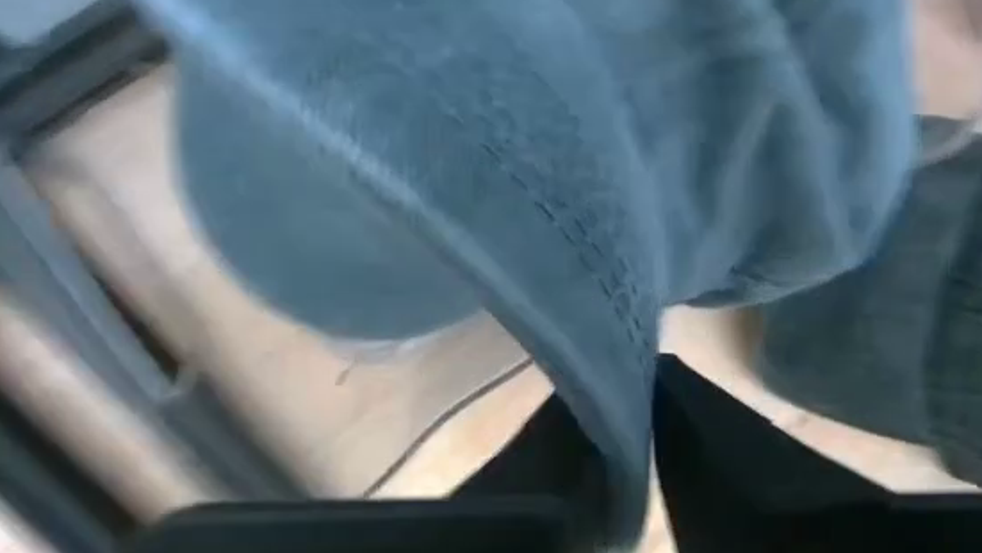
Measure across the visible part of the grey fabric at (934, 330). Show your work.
True size ≈ 14.2 cm
Endpoints: (912, 439), (973, 143)
Size in pixels = sqrt((973 - 912)^2 + (439 - 143)^2) = 302 px
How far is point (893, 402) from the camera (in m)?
0.261
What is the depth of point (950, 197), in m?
0.250
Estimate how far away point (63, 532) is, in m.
0.217
